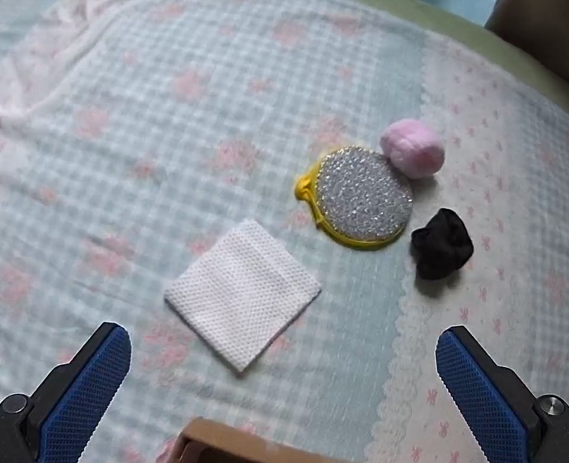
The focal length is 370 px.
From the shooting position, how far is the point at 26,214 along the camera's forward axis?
1.012 ft

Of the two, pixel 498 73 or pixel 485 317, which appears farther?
pixel 498 73

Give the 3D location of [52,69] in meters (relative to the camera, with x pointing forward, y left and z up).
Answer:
(0.370, 0.301, 0.209)

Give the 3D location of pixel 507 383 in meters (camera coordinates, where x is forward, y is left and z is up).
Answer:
(0.074, -0.056, -0.038)

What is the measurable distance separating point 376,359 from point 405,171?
191mm

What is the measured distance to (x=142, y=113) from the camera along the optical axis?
366 millimetres

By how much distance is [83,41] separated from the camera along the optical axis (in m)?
0.390

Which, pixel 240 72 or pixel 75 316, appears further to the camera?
pixel 240 72

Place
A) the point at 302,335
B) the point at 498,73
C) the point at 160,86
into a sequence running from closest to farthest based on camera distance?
1. the point at 302,335
2. the point at 160,86
3. the point at 498,73

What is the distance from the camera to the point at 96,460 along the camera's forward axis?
0.798 feet

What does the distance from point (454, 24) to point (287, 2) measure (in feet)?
1.004

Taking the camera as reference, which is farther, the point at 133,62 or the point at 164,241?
the point at 133,62

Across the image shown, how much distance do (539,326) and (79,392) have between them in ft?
1.510

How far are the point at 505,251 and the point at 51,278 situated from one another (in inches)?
19.40

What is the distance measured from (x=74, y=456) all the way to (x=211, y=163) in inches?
12.53

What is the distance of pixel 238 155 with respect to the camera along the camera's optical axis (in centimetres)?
36.7

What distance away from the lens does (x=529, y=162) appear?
435 mm

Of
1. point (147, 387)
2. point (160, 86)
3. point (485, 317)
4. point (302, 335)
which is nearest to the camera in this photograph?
point (147, 387)

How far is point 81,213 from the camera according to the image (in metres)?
0.320

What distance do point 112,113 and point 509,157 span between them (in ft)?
1.670

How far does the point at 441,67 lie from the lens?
1.529 feet

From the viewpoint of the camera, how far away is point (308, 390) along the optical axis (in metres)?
0.302

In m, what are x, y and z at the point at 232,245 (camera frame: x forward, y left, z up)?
(0.330, 0.047, -0.013)
